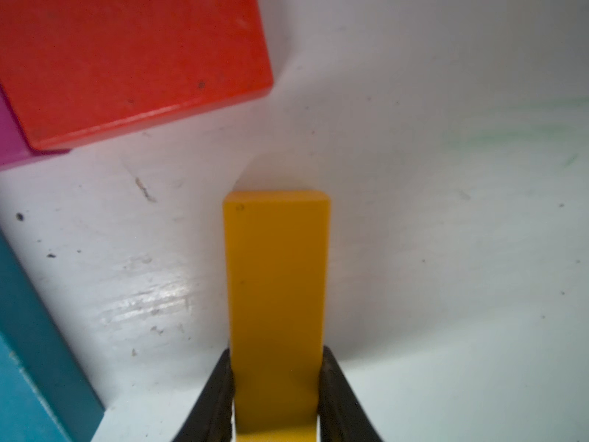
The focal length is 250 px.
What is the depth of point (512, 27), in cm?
7.0
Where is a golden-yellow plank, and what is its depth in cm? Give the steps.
Position in the image: (267, 416)
Opposite edges: (229, 316), (323, 316)
Apparent span = 323 - 229 = 94 px
Physical span ≈ 2.7 cm
Distance = focal length × physical span / apparent span = 250 × 2.7 / 94 = 7.2 cm
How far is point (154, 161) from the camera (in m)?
0.07
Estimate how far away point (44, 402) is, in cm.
7.7
